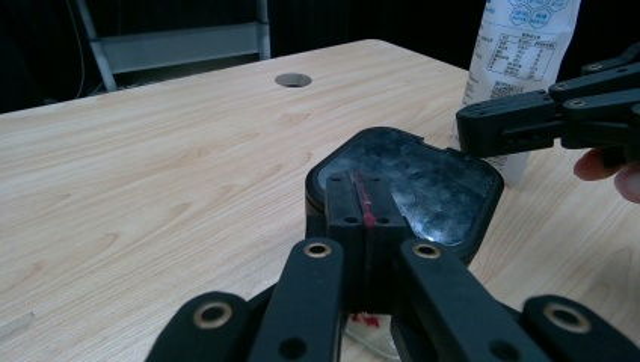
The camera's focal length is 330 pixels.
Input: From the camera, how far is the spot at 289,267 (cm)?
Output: 6.5 cm, roughly.
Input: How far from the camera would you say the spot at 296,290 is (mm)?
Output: Its depth is about 59 mm.
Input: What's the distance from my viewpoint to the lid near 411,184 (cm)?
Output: I'd estimate 13.8 cm.
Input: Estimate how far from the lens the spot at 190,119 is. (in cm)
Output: Around 34.3 cm.
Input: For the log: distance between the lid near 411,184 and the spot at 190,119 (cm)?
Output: That's roughly 27.7 cm.
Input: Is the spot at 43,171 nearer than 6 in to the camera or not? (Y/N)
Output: N.
